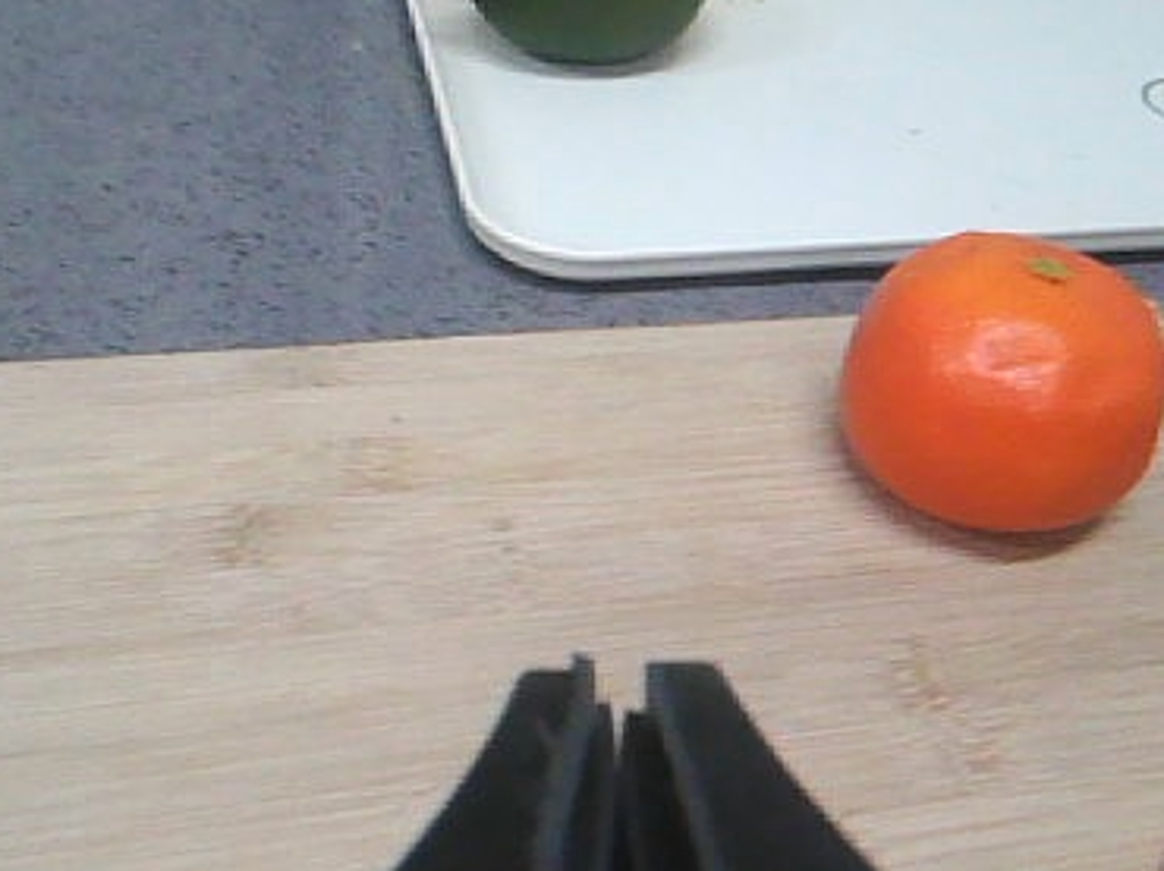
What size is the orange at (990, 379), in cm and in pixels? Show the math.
Physical size ~ 6.7 cm
Endpoints: (850, 344), (1162, 422)
Size in pixels = sqrt((1162 - 850)**2 + (422 - 344)**2) = 322 px
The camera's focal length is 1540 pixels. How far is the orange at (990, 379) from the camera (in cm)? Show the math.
Depth = focal length * physical size / size in pixels = 1540 * 6.7 / 322 = 32.0 cm
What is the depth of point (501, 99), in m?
0.497
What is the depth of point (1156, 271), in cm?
46.5
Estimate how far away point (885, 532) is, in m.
0.342
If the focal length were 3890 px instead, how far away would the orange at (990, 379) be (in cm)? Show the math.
Depth = focal length * physical size / size in pixels = 3890 * 6.7 / 322 = 80.9 cm
